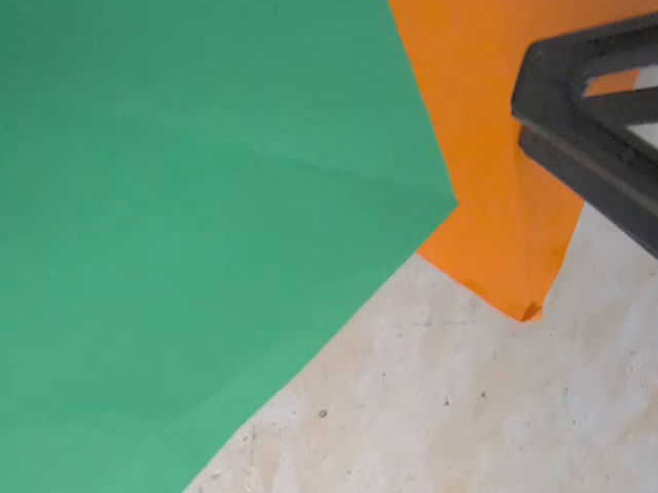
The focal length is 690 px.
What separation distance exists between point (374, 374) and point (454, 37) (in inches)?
4.09

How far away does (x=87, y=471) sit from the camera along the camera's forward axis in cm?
17.2

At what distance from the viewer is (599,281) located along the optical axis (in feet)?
1.033

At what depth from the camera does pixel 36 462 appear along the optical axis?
0.163 m

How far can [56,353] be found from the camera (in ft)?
0.539

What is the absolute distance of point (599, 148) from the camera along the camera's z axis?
0.671 feet

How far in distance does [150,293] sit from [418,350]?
0.108 meters

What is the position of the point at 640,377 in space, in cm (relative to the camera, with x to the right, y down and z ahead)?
(14.7, 6.2, 35.0)

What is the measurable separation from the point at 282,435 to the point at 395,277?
6.3cm

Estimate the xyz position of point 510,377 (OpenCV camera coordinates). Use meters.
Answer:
(0.071, 0.052, 0.286)

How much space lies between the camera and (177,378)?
0.187 m

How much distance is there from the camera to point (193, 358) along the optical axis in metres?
0.190

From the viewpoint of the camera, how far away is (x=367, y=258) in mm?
228

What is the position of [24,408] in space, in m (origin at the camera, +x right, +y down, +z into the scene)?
(-0.076, 0.038, 0.160)

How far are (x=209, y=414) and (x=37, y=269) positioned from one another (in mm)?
65

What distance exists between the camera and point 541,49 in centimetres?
21.6

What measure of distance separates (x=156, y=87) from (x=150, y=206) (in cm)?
2.7

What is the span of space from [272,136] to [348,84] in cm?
3.0
